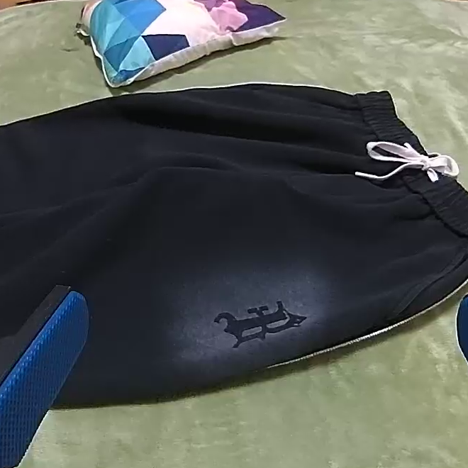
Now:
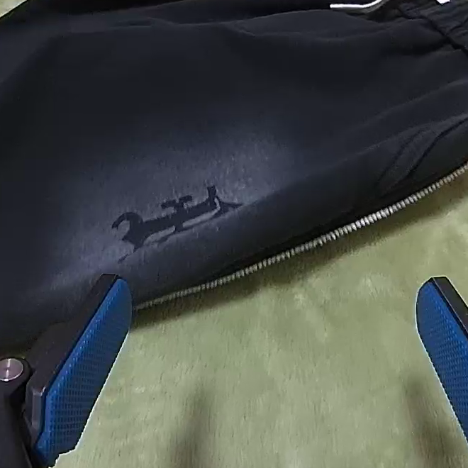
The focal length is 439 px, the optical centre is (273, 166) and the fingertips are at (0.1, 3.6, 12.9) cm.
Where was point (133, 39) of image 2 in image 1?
[218, 182]
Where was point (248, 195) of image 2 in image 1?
[306, 312]
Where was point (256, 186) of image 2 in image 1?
[310, 305]
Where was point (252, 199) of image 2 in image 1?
[312, 316]
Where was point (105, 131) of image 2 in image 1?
[200, 251]
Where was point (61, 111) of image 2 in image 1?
[164, 230]
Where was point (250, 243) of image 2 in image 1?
[314, 346]
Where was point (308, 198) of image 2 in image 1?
[349, 324]
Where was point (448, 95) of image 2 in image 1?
[432, 257]
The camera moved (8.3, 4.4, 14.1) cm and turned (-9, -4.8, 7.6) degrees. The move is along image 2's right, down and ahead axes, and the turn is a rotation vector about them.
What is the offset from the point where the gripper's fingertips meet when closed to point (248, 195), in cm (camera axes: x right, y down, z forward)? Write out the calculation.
Same point in image 1: (306, 312)
Lens distortion: small
Corrected for the turn = (306, 312) rotated by (9, 4.8, -7.6) degrees = (355, 232)
Shift in x = 355 - 248 = 107 px
Pixels from centre = 355 - 273 = 82 px
Depth = (focal length × move right - pixels from centre × move ahead) / shift = (439 × 8.3 - 82 × 14.1) / 107 = (3643.7 - 1156.2) / 107 = 2487.5 / 107 = 23.2 cm
Right of the camera = (x - centre x) × depth / focal length = (248 - 273) × 23.2 / 439 = -1.3 cm
Down from the camera = (y - centre y) × depth / focal length = (195 - 166) × 23.2 / 439 = 1.5 cm
From the fingertips = (right, down, depth) - fingertips = (-1.3, 1.5, 23.2) - (0.1, 3.6, 12.9) = (-1.4, -2.1, 10.3) cm
If I closed now, would that point be between the fingertips? no
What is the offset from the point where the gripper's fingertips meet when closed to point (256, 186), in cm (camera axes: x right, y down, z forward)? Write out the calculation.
Same point in image 1: (310, 305)
Lens distortion: small
Corrected for the turn = (310, 305) rotated by (9, 4.8, -7.6) degrees = (359, 225)
Shift in x = 359 - 256 = 103 px
Pixels from centre = 359 - 273 = 86 px
Depth = (focal length × move right - pixels from centre × move ahead) / shift = (439 × 8.3 - 86 × 14.1) / 103 = (3643.7 - 1212.6) / 103 = 2431.1 / 103 = 23.6 cm
Right of the camera = (x - centre x) × depth / focal length = (256 - 273) × 23.6 / 439 = -0.9 cm
Down from the camera = (y - centre y) × depth / focal length = (186 - 166) × 23.6 / 439 = 1.1 cm
From the fingertips = (right, down, depth) - fingertips = (-0.9, 1.1, 23.6) - (0.1, 3.6, 12.9) = (-1.0, -2.5, 10.7) cm
If I closed now, would that point be between the fingertips? no
